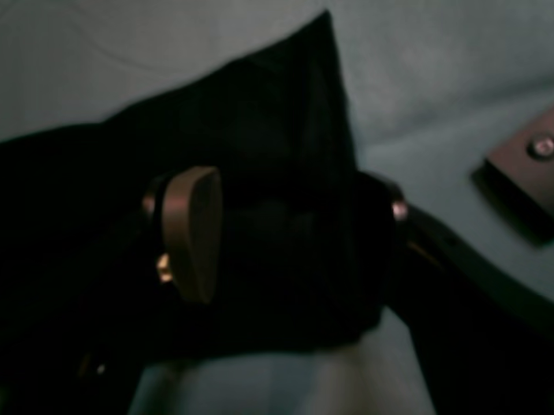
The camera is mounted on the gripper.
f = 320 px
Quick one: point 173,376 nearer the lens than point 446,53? no
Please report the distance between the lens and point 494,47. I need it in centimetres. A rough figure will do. The depth is 13 cm.
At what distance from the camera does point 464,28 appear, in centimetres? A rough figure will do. Roughly 14 cm.
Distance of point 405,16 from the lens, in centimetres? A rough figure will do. I'd estimate 15 cm.
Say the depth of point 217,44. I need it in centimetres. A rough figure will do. Roughly 20 cm from the viewpoint.
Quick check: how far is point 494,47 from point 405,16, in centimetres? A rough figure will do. I'd say 4 cm.
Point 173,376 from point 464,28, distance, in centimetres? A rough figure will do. That's roughly 23 cm.
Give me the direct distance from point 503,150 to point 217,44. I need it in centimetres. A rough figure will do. Just about 17 cm.
